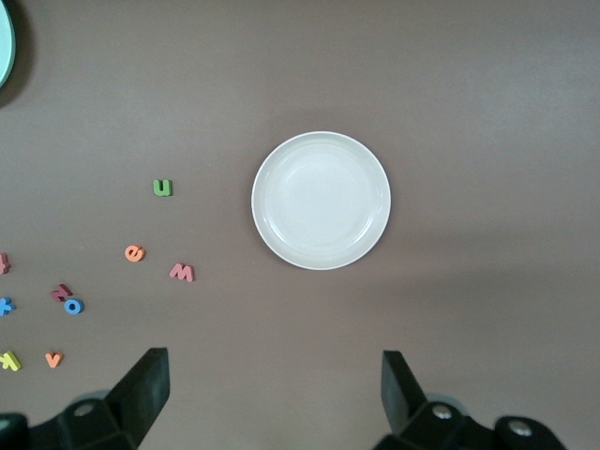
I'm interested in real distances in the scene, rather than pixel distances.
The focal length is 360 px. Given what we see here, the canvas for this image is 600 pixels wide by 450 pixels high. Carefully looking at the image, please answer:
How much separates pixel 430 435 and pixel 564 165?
575 mm

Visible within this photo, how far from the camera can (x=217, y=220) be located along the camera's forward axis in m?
0.549

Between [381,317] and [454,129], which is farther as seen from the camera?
[381,317]

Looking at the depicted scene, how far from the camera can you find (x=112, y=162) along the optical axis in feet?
1.759

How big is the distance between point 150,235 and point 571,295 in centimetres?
65.8

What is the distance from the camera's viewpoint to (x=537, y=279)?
0.556 metres

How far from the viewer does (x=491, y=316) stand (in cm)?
56.7

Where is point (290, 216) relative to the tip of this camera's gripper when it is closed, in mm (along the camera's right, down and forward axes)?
(-7, -75, 376)

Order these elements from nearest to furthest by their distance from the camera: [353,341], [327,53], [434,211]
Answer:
[327,53], [434,211], [353,341]

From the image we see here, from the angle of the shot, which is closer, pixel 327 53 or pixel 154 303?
pixel 327 53

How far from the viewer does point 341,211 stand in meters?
0.539

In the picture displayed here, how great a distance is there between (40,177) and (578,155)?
0.798m

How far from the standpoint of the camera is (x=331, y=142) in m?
0.513

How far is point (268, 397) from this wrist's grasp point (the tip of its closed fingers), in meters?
0.489

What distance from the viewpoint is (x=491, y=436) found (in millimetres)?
100

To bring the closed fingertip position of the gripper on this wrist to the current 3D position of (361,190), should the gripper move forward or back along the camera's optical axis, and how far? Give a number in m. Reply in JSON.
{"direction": "forward", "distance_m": 0.367}

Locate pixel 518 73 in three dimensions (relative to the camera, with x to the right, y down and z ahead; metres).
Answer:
(0.305, -0.216, 0.507)

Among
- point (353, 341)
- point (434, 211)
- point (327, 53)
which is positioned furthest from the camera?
point (353, 341)

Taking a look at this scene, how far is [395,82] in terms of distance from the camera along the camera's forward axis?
1.677 ft

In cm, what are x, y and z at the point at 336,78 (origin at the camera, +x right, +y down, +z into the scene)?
(4.8, -21.0, 51.2)

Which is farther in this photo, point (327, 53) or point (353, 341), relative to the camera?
point (353, 341)

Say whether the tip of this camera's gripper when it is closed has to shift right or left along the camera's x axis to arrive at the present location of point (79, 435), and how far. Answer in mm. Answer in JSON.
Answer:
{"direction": "left", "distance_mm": 49}

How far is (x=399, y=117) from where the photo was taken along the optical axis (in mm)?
519

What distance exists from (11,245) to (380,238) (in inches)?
22.46

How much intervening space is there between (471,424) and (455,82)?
0.511 metres

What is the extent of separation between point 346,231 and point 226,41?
31.9 cm

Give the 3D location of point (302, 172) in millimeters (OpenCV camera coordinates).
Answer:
(0, -79, 530)
